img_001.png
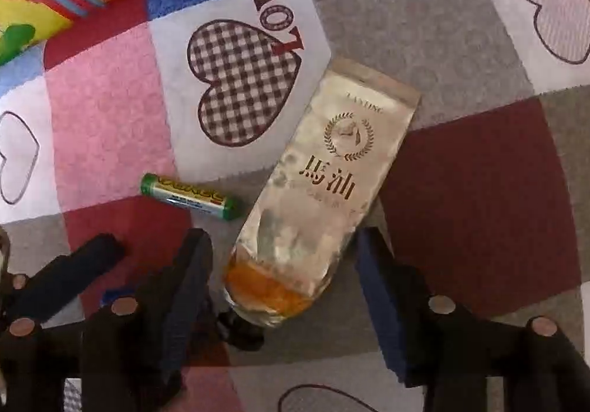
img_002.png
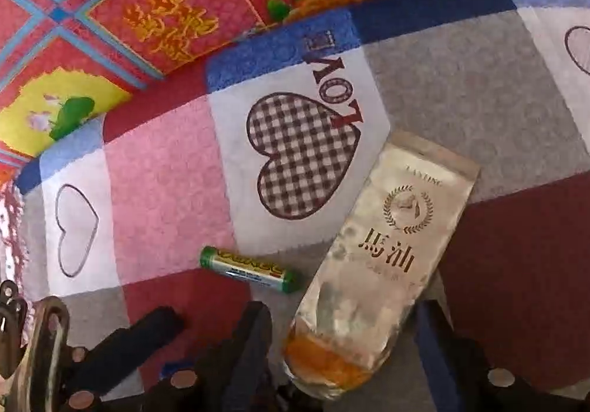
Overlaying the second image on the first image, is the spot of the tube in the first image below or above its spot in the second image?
above
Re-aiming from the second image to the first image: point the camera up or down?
down
